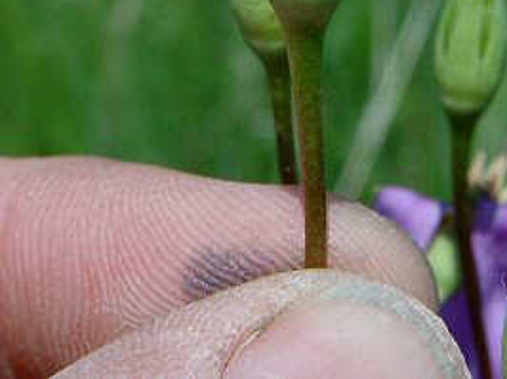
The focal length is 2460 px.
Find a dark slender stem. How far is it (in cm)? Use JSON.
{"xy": [309, 139], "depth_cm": 15.7}
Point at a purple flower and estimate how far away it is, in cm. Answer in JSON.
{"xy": [490, 256], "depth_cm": 20.2}
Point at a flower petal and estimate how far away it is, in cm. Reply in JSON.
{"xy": [412, 212], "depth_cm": 20.3}
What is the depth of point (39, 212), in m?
0.215
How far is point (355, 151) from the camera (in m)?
0.273
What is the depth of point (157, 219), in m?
0.207
